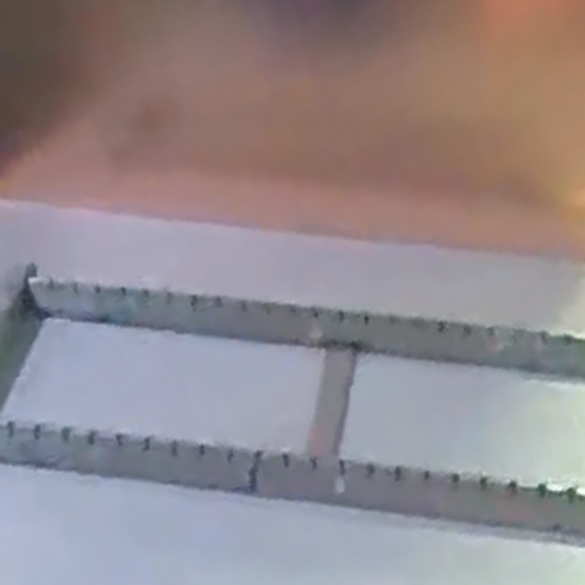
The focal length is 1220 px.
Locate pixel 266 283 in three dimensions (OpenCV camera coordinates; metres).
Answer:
(-0.021, -0.008, 1.002)

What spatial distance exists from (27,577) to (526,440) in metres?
0.351

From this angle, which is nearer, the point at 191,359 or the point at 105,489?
the point at 105,489

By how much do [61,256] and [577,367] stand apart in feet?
1.339

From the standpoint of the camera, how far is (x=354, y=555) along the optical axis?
781 millimetres

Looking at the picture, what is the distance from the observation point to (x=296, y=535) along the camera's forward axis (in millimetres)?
788

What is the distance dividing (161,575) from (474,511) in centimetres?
20.4

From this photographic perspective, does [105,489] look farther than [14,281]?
No

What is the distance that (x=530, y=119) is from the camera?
4.668 feet

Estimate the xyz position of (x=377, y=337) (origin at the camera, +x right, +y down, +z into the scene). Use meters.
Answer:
(0.063, 0.033, 0.902)

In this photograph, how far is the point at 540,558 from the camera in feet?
2.516

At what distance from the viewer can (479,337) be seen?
34.94 inches

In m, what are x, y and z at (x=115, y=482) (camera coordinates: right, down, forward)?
(-0.116, 0.125, 0.808)

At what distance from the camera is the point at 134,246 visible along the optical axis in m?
0.979

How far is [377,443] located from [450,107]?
27.62 inches

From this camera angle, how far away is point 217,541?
78.7 centimetres

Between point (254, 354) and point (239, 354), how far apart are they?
0.037 ft

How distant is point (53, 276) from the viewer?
960mm

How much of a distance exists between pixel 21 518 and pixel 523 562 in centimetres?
32.2

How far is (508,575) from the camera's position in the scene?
0.764 meters
